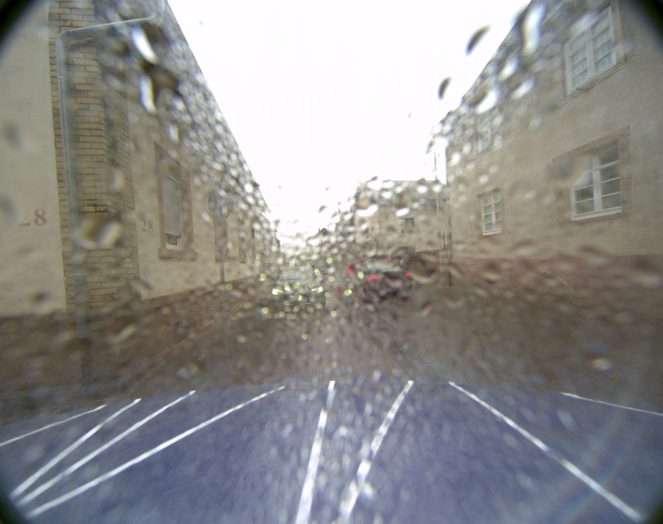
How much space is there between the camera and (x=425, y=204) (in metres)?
21.3

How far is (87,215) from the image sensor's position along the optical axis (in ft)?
9.29

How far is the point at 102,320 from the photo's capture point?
9.44ft

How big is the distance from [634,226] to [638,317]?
1739 millimetres

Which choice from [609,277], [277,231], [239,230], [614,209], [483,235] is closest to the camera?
[609,277]

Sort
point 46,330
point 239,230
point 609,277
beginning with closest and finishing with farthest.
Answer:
1. point 46,330
2. point 609,277
3. point 239,230

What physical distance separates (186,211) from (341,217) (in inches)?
941

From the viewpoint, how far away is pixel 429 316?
6.40m

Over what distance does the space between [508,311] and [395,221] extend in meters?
15.4

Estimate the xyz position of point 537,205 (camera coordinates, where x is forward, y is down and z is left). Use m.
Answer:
(6.27, -1.59, -5.52)

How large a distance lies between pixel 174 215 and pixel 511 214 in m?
9.13

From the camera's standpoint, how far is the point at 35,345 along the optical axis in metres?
2.77

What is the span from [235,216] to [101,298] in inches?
280

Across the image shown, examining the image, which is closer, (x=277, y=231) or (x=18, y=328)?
(x=18, y=328)

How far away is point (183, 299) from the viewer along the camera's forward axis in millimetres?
4756

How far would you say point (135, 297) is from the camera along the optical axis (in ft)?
11.5

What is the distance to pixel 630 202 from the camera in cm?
449

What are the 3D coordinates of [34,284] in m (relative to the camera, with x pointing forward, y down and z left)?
(2.80, 0.23, 3.58)

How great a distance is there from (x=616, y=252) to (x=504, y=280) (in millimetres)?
2762

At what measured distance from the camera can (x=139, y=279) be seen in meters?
3.61

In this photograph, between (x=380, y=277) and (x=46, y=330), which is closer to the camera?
(x=46, y=330)

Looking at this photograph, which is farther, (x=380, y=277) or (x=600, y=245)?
(x=380, y=277)

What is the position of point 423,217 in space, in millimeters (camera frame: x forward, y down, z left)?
(21270, -4277, -8334)
